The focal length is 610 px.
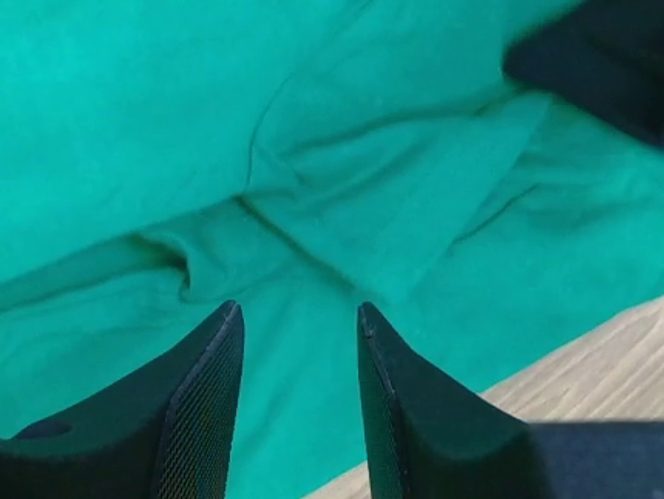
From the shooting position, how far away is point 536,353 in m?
0.271

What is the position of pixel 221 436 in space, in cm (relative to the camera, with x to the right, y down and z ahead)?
(-2.1, 3.5, 11.4)

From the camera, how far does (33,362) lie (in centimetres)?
19.1

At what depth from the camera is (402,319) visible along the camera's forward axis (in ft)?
0.806

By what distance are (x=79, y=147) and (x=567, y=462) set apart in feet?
0.608

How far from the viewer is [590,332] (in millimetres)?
293

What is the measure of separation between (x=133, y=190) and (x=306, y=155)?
6.2cm

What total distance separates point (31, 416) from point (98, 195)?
0.074m

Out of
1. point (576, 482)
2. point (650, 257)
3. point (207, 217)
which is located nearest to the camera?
point (576, 482)

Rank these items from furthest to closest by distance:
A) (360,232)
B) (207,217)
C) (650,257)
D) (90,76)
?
(650,257) > (360,232) > (207,217) > (90,76)

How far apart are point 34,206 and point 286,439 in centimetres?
12.1

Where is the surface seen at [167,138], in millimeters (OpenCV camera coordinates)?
(-54, -36, 196)

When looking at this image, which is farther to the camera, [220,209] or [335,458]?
[335,458]

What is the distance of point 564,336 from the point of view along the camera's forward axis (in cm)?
27.5

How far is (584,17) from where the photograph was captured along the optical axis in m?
0.203

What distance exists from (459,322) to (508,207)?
0.053 meters

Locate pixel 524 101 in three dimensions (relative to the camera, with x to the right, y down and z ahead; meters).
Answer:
(0.080, -0.062, 0.251)

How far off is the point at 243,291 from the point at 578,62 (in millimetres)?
142

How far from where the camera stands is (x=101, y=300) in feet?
0.643

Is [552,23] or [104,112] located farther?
[552,23]

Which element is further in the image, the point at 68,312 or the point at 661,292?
the point at 661,292

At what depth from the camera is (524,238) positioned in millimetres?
263

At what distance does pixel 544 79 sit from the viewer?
0.222 m
